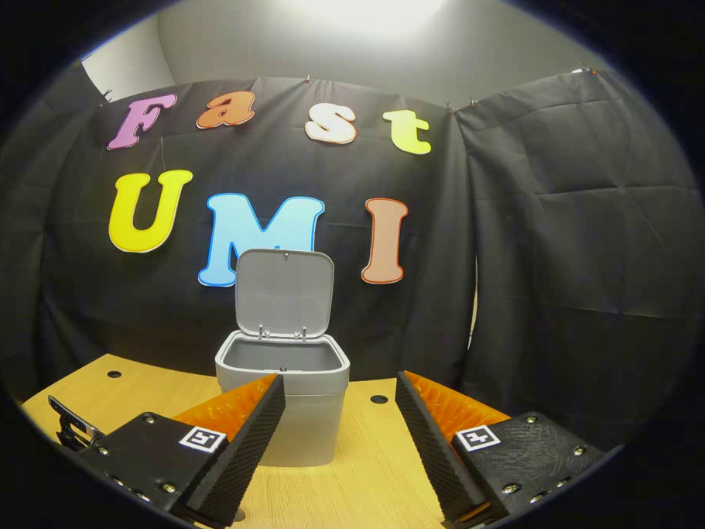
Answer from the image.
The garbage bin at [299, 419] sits 27.7 centimetres from the camera.
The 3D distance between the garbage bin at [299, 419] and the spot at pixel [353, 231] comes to 57.6 centimetres.
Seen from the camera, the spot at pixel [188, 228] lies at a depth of 58.5 centimetres.
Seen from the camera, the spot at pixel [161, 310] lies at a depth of 56.3 centimetres.
